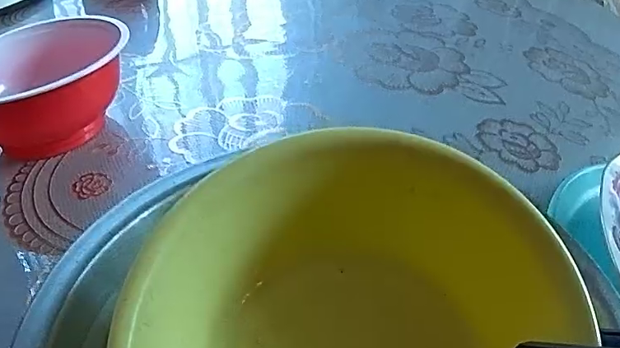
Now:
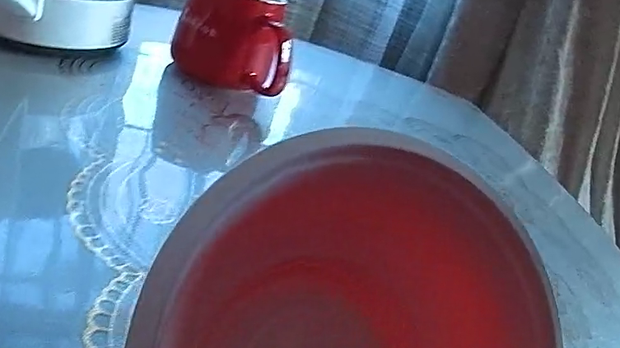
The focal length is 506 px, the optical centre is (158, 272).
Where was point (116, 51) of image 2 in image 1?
out of view
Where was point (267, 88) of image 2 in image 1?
out of view
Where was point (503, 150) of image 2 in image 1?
out of view
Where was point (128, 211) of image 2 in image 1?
hidden
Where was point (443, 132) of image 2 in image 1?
out of view
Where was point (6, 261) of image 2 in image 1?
out of view
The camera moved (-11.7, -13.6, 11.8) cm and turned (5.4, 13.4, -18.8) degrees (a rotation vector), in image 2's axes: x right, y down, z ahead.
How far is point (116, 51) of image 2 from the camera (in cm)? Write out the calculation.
In image 1: out of view, so can't triangulate
Estimated depth ≈ 41.4 cm
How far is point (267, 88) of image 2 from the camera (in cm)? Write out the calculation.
In image 1: out of view, so can't triangulate
Estimated depth ≈ 39.1 cm
